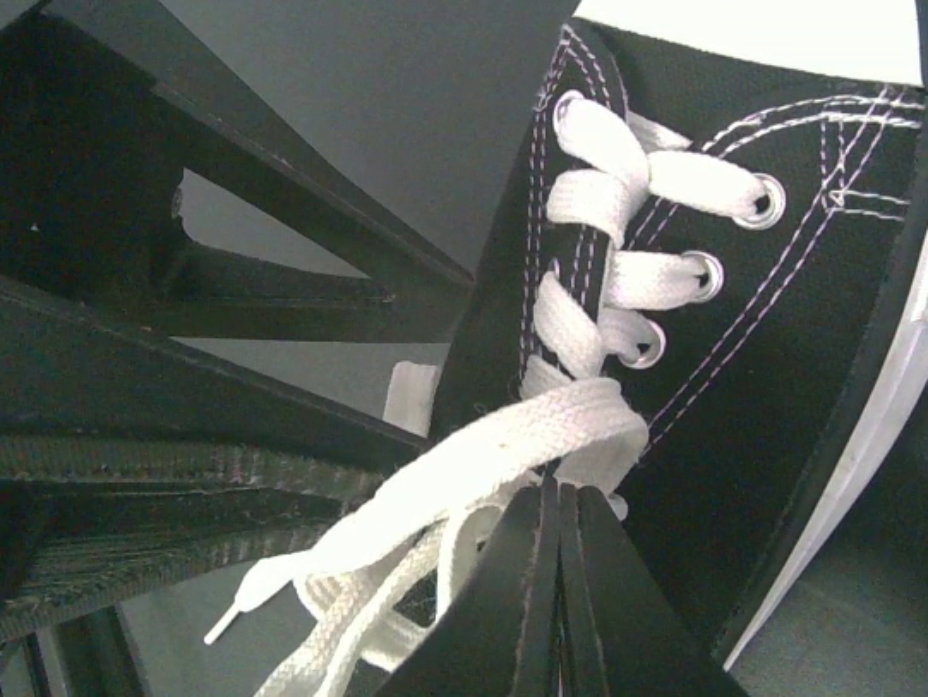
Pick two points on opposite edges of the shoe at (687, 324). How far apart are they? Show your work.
Actual size: about 8.6 cm
Endpoints: (498, 216), (891, 442)
Size in pixels = sqrt((891 - 498)^2 + (442 - 216)^2) = 453 px
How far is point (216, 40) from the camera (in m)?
0.283
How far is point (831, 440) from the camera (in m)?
0.107
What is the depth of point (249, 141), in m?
0.105
